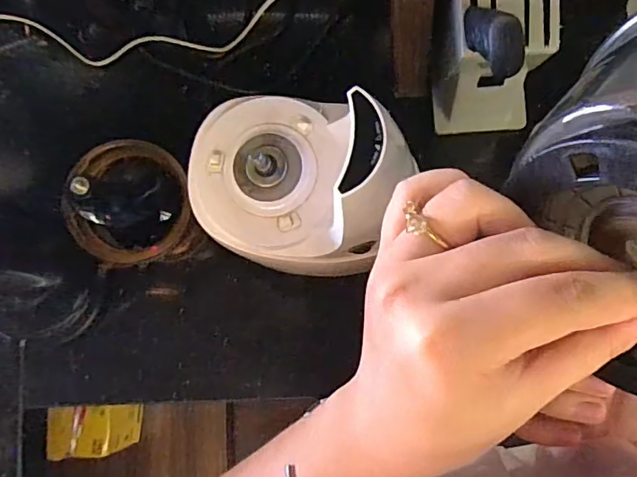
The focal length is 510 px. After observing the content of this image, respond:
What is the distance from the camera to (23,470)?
0.644m

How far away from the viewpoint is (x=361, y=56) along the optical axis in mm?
634

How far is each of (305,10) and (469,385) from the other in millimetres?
558

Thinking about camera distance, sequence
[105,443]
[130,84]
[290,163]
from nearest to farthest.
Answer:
[290,163], [130,84], [105,443]

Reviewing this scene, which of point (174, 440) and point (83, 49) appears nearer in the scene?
point (83, 49)

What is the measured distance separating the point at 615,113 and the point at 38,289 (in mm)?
579

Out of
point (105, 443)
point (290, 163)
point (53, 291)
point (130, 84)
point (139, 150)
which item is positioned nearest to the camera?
point (290, 163)

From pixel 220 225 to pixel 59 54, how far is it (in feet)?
1.282

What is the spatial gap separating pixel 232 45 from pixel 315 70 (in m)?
0.097

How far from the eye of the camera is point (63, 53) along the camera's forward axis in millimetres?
687

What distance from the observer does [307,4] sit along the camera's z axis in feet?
2.006

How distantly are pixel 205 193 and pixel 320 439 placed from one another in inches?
10.50

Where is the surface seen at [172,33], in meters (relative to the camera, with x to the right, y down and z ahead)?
(-0.159, -0.233, 0.637)

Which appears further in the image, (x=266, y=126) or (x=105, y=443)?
(x=105, y=443)

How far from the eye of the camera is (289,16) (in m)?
0.617

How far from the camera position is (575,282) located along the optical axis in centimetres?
14.9

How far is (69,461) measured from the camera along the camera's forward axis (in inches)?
48.05

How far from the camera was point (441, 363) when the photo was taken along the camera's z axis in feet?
0.489

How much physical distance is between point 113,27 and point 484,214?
604mm

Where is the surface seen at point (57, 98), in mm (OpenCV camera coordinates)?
(-304, -166, 689)

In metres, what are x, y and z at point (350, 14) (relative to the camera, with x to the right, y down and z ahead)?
(0.043, -0.261, 0.614)

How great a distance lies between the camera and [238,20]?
61.9 cm

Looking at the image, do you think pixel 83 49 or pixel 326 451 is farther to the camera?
pixel 83 49
